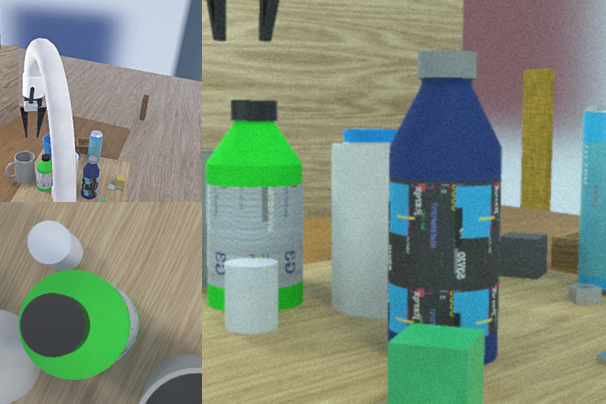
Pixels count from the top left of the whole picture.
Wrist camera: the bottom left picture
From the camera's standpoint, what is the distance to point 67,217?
1.085 feet

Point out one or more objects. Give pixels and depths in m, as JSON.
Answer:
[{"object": "bottle", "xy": [71, 324], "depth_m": 0.189}, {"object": "cylinder", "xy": [55, 245], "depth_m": 0.291}]

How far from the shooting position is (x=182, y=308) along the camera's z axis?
0.312 metres

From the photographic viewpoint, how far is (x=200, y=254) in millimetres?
311

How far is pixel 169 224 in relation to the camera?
1.039 feet
